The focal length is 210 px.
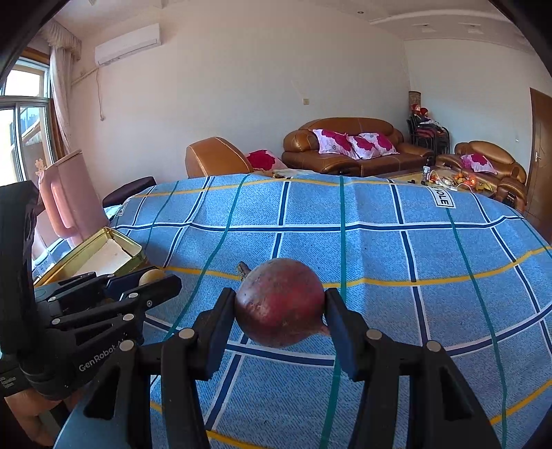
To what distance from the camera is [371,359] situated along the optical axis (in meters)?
0.062

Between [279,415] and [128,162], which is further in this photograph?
[128,162]

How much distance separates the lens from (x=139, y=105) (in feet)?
5.282

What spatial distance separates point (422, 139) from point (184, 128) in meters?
3.545

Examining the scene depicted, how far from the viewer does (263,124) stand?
7.597 ft

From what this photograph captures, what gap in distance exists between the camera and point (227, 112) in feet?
6.842

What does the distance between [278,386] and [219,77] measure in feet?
8.709

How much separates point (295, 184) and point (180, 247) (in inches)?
7.31

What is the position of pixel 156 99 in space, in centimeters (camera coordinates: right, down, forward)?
(-133.8, -151.3, 167.4)

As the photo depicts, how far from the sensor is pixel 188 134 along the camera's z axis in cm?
203.5

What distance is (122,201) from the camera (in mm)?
1574

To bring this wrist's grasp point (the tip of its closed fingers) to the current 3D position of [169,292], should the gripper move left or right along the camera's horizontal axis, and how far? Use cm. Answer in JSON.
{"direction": "left", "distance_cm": 8.4}

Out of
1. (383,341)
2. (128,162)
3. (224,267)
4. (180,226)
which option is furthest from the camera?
(128,162)

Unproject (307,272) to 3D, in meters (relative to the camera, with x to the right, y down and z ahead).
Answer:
(0.015, 0.018, 0.108)

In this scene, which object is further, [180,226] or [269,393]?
[180,226]

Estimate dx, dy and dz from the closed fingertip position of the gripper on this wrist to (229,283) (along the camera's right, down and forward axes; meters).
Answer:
(-0.053, 0.012, 0.090)

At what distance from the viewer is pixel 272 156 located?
1.919 meters

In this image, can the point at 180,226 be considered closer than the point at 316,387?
No

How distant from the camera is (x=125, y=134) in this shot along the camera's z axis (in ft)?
5.559

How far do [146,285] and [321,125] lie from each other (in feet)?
8.989

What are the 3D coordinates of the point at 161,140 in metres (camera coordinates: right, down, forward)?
(-1.317, -1.089, 1.934)

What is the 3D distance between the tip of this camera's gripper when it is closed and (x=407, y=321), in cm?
11.9

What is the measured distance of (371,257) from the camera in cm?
21.4

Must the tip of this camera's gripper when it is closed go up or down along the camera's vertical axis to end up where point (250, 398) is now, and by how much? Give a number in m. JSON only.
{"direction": "down", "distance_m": 0.077}

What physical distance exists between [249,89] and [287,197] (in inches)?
96.83

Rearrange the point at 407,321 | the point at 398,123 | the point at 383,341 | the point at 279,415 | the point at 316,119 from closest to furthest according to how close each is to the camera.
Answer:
1. the point at 383,341
2. the point at 279,415
3. the point at 407,321
4. the point at 316,119
5. the point at 398,123

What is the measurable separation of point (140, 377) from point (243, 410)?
0.309 ft
